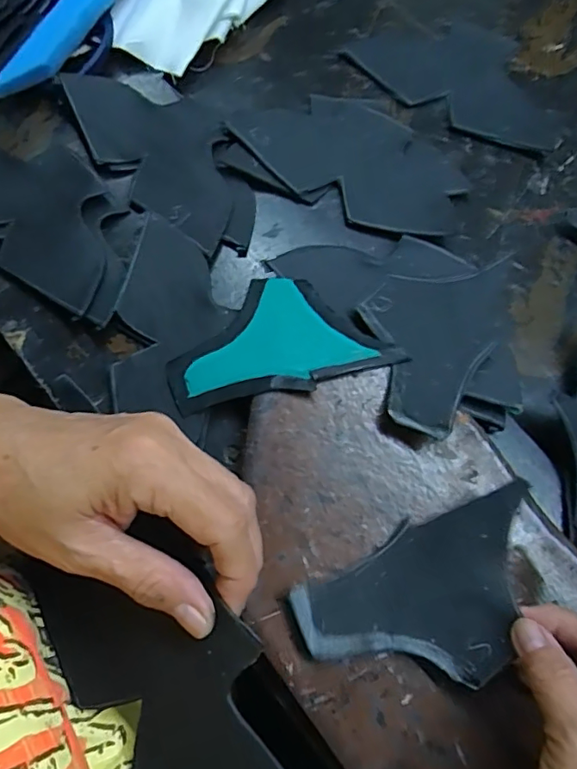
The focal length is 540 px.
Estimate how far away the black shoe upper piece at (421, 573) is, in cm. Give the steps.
Opposite edges: (288, 603), (515, 603)
Real span: about 11.9 cm
Span in the image = 515 - 288 = 227 px
Depth = focal length * real span / span in the image = 540 * 11.9 / 227 = 28.3 cm
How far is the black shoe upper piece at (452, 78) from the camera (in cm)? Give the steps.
Opposite edges: (346, 45), (559, 146)
Real span: about 18.3 cm
Span in the image = sqrt((559 - 346)^2 + (146 - 45)^2) = 236 px
Depth = focal length * real span / span in the image = 540 * 18.3 / 236 = 41.9 cm
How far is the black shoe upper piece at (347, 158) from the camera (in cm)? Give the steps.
Opposite edges: (233, 115), (449, 232)
Real span: about 17.7 cm
Span in the image = sqrt((449 - 233)^2 + (232 - 115)^2) = 246 px
Depth = focal length * real span / span in the image = 540 * 17.7 / 246 = 38.9 cm
